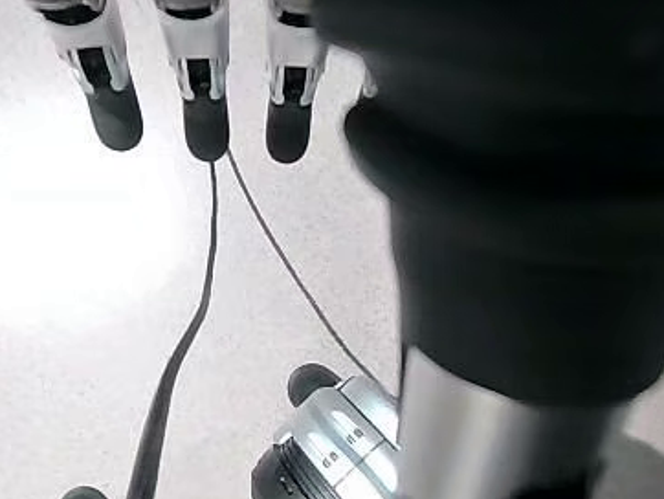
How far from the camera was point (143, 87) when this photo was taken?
26.28 inches

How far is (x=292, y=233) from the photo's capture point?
668 mm

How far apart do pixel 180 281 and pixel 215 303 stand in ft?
0.16

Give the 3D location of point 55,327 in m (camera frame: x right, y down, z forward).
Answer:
(-0.323, 0.090, 0.614)

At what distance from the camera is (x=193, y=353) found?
630 millimetres

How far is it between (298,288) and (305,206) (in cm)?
9.8

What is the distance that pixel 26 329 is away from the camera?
610 millimetres

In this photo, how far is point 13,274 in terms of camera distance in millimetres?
618

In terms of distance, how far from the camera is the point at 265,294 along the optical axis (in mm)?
654

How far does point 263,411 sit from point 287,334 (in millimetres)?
93

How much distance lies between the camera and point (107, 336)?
618mm

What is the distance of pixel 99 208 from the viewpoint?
0.64m

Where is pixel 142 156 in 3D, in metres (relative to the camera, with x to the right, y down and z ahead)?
(-0.225, -0.110, 0.653)

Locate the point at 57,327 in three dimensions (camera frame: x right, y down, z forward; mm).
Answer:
(-321, 90, 614)

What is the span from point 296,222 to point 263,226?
39mm

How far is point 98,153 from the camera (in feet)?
2.13

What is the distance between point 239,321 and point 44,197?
27.5cm
